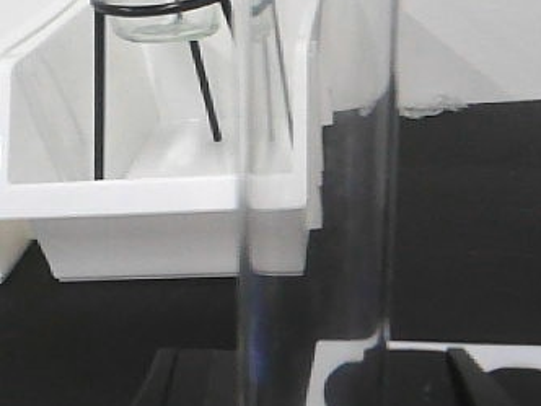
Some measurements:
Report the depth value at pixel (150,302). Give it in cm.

About 41 cm.

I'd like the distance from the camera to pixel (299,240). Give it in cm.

About 9 cm.

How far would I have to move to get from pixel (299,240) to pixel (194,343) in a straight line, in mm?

About 292 mm.

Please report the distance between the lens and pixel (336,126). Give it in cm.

About 9 cm.

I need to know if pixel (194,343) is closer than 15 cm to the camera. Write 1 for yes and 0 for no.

0

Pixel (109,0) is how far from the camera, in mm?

About 421 mm.

